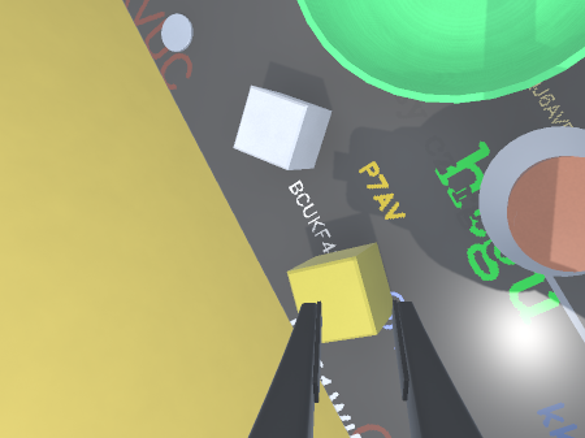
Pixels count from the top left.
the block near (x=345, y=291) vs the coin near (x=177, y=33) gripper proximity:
block
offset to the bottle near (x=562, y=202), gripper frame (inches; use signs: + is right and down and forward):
[2.0, -2.0, -0.5]
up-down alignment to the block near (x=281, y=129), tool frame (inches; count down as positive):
-1.1
